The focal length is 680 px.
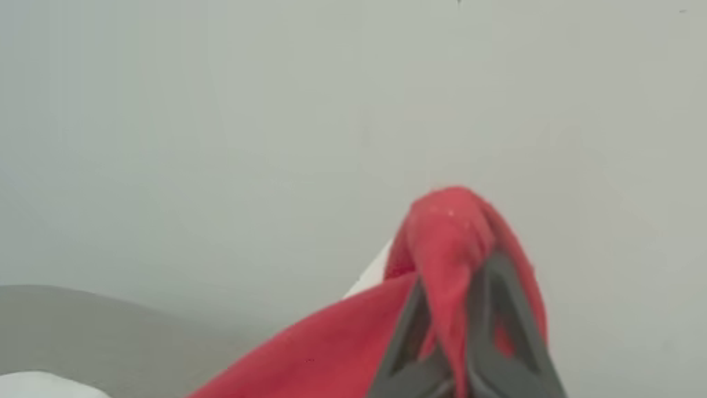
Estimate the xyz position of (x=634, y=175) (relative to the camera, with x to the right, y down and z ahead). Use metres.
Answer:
(0.201, -0.019, 0.456)

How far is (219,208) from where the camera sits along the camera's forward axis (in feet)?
2.282

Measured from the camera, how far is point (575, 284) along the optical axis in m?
0.498

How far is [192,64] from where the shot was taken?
676 mm

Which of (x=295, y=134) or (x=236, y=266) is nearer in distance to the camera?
(x=295, y=134)

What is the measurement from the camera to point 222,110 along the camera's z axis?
66.6cm

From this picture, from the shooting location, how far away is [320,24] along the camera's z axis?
58.6 centimetres

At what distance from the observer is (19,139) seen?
0.854 meters

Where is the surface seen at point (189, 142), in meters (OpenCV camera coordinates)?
(-0.155, -0.054, 0.699)

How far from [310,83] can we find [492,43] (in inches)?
6.81

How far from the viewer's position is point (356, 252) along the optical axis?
0.610 metres

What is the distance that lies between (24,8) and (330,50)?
0.397 metres

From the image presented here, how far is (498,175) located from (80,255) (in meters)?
0.537

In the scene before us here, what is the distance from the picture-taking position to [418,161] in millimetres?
556

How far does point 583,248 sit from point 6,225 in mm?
727

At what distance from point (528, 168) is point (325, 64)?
0.198 m

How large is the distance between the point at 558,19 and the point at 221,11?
0.315m

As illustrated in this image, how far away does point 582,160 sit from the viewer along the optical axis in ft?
1.565

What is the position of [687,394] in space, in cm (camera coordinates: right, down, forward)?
(25.2, 14.9, 46.4)
